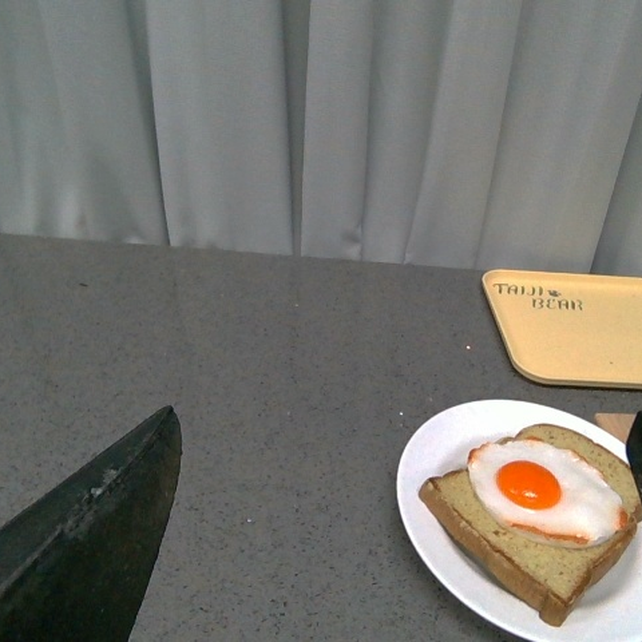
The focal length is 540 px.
Seen from the wrist camera, the egg slice is offset from the fingertips by 12 centimeters to the right.
Centering the claw on the plate located at (x=609, y=615) means moving it 15 centimeters to the right and 24 centimeters down.
Ignoring sideways offset, the egg slice is ahead of the fingertips along the gripper's axis by 18 centimeters.
